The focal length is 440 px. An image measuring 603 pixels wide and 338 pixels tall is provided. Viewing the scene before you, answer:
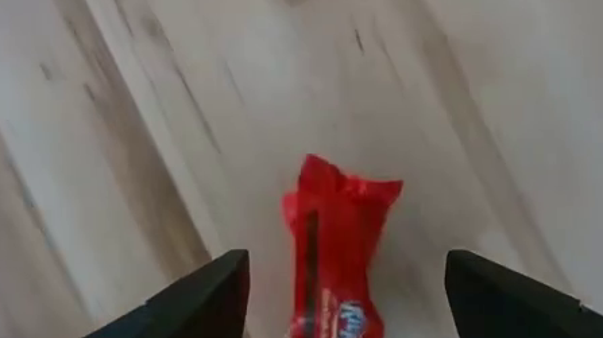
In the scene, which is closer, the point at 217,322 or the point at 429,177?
the point at 217,322

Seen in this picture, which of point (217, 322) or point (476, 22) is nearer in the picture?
point (217, 322)

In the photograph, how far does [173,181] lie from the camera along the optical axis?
14.3 cm

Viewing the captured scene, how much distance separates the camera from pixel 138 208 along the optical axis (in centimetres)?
14.3

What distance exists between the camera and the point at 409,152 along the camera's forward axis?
0.461ft

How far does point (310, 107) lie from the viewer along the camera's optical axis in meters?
0.142

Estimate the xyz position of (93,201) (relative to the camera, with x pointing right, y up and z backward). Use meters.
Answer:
(-0.068, -0.011, -0.143)

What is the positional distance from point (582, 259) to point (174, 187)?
0.442 feet

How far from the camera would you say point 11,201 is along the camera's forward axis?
14.4 cm

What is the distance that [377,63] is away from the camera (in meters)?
0.142

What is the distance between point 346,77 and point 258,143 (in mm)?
35

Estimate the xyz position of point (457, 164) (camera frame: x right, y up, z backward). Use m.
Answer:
(0.051, 0.001, -0.140)

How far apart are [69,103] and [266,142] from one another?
0.065 metres

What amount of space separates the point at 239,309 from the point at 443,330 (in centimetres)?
7.7

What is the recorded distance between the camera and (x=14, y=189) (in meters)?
0.144

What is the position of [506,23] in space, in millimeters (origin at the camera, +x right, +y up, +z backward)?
(66, 47, -141)

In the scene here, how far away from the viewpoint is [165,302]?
0.075m

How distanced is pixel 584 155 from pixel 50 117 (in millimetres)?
174

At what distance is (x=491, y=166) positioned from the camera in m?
0.139

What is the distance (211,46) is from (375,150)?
0.205 feet

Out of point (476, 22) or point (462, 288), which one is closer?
point (462, 288)
